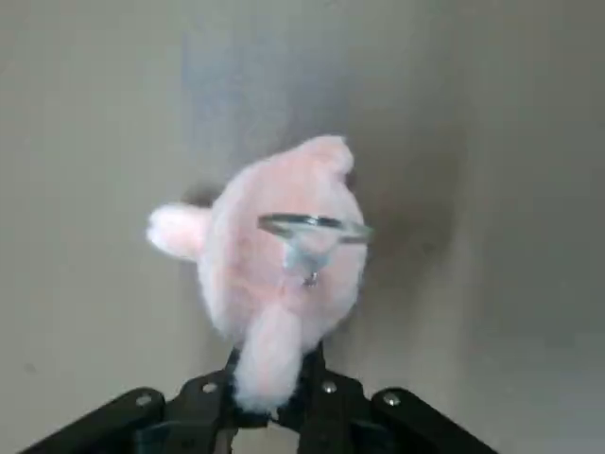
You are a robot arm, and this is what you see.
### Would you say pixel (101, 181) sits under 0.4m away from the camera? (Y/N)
Y

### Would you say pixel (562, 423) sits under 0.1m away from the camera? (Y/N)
N

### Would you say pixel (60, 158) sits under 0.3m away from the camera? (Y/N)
Y

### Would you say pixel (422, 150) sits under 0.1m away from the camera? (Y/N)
N

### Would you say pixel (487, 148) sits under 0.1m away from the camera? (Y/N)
N

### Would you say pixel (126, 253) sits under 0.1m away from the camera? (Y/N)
N

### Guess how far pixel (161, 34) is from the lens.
0.189m

